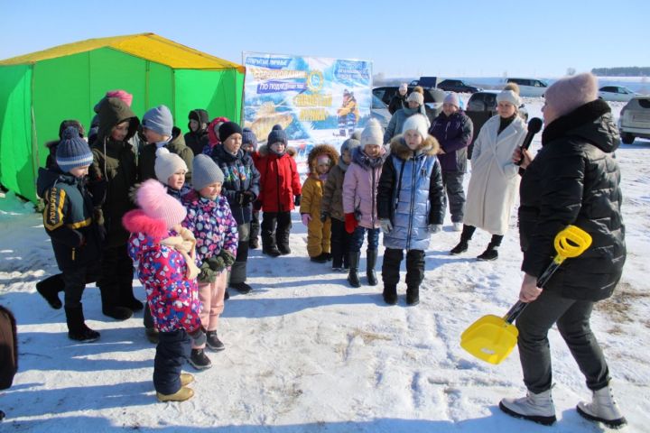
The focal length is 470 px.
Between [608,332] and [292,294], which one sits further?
[292,294]

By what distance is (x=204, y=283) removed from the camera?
3156mm

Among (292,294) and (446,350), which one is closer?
(446,350)

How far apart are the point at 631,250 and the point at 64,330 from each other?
610 centimetres

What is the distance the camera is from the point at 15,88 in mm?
6695

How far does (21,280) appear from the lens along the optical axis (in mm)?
4570

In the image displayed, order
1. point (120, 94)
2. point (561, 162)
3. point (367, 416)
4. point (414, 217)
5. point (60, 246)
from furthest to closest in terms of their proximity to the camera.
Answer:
point (120, 94), point (414, 217), point (60, 246), point (367, 416), point (561, 162)

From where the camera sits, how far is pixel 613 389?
2.99 metres

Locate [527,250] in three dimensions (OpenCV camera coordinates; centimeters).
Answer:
(105, 18, 242)

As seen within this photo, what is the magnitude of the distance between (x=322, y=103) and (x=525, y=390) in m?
6.34

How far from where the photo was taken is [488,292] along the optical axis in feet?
14.7

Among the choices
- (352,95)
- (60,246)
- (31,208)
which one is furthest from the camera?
(352,95)

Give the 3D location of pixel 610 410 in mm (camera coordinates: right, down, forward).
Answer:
(1600, 1089, 2609)

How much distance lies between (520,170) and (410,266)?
4.30 ft

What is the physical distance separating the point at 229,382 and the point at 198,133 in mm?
3778

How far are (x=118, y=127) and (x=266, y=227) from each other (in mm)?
2161

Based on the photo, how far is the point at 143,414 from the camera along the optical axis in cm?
272

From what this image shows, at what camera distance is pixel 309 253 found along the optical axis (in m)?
5.32

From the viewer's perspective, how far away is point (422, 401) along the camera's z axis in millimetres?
2873

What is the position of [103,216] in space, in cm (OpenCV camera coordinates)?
(-174, 0, 365)

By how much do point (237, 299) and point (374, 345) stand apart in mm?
1419

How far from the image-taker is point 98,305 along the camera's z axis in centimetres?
414

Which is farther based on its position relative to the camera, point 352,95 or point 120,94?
point 352,95
